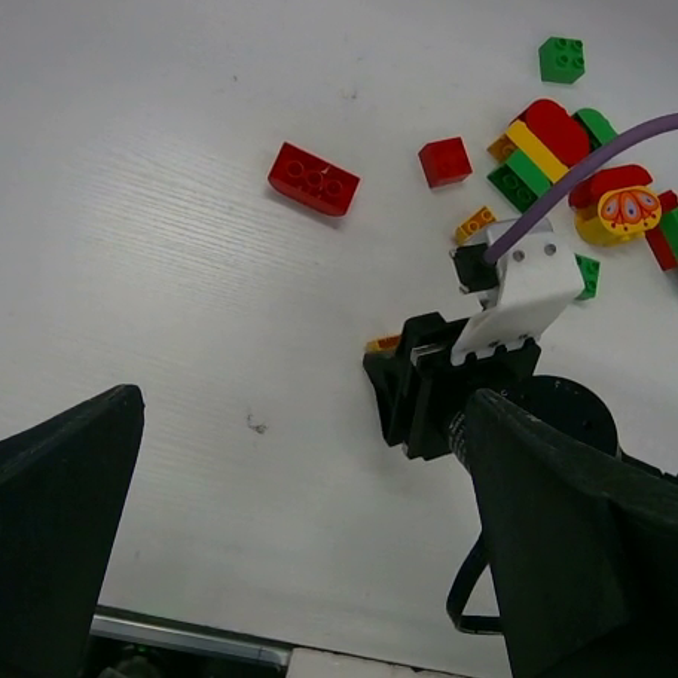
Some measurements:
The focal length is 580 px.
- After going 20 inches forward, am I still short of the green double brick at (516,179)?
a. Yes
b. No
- b
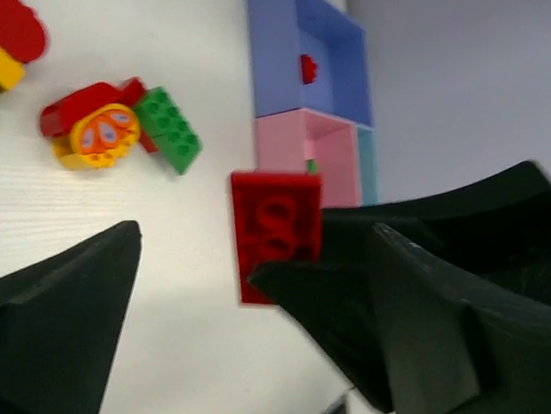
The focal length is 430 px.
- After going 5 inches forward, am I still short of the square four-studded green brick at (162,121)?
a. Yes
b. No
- a
